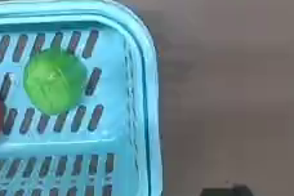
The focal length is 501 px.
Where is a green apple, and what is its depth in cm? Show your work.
Position in the image: (54, 81)
Edge pixels: (41, 50), (70, 109)
Size in pixels = √((70 - 41)² + (109 - 50)²) = 66 px
Physical size ≈ 7.5 cm
Depth = focal length · physical size / size in pixels = 501 · 7.5 / 66 = 56.9 cm
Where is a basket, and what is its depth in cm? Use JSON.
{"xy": [143, 113], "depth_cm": 44.6}
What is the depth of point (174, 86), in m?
0.621
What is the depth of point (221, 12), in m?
0.605
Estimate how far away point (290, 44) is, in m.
0.609
